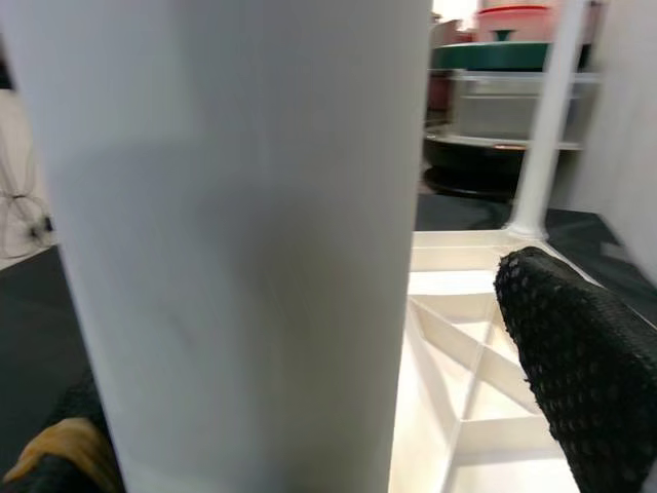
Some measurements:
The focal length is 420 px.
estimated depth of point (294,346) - 6.3 cm.
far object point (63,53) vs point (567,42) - Point (567,42).
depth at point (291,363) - 6.3 cm.
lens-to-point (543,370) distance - 7.7 cm.
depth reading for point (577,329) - 7.0 cm.
